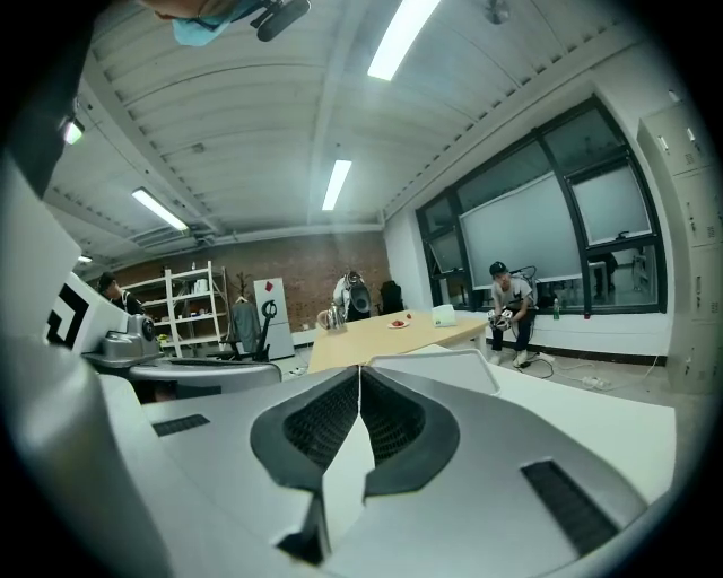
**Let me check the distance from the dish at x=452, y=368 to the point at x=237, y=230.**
The distance is about 4.44m.

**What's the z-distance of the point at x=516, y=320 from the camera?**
I'd say 1.30m.

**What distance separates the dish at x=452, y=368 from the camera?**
Somewhere near 0.45m.

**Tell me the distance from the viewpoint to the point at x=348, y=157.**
2.01m from the camera.

